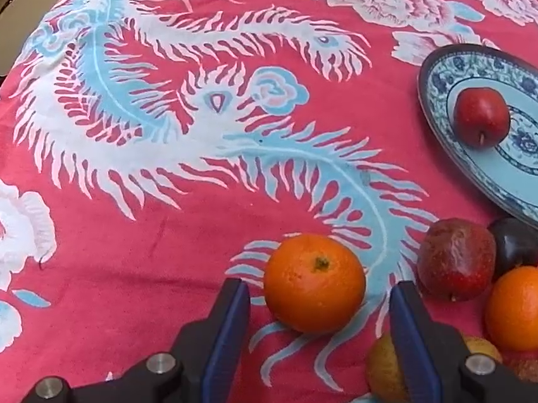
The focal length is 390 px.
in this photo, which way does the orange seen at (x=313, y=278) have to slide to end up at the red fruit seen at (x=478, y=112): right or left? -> right
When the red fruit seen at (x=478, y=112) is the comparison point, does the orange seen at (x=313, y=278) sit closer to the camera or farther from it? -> closer
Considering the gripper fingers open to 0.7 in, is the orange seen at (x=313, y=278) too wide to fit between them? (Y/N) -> Y
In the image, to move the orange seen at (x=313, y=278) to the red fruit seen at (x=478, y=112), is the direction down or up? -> up
